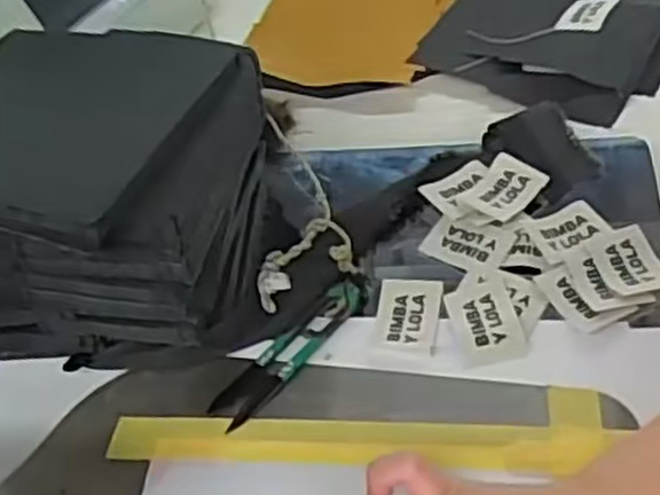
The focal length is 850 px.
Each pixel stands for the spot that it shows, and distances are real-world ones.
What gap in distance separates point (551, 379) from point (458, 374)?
47mm

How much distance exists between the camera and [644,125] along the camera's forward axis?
57.0 centimetres

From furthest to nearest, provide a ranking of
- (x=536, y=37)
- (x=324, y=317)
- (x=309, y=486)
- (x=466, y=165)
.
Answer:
(x=536, y=37)
(x=466, y=165)
(x=324, y=317)
(x=309, y=486)

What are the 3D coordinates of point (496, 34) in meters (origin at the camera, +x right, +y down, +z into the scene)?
(0.127, -0.162, 0.644)

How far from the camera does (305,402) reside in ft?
1.436

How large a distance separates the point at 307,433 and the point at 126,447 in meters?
0.093

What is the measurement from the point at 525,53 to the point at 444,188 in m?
0.166

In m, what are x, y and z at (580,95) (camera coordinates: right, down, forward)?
(0.175, -0.106, 0.591)

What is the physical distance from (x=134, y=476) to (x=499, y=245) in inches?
9.15

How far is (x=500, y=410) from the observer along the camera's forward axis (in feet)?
1.372

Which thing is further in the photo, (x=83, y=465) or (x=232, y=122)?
(x=232, y=122)

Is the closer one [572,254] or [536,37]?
[572,254]

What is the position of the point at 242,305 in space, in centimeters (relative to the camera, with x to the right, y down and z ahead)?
(-5.0, 3.3, 48.5)

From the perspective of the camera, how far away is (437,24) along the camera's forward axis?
0.683 m

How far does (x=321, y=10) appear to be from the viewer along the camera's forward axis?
69.8 centimetres

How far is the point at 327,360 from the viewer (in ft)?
1.491

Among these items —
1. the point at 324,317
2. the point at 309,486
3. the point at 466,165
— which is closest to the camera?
the point at 309,486

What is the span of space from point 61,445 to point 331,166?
23.7 centimetres

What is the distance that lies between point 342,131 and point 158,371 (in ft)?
0.729

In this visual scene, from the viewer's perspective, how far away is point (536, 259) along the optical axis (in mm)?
474

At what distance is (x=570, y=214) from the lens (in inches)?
19.53

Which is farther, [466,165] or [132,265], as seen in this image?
[466,165]

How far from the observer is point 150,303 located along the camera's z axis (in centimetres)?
43.5
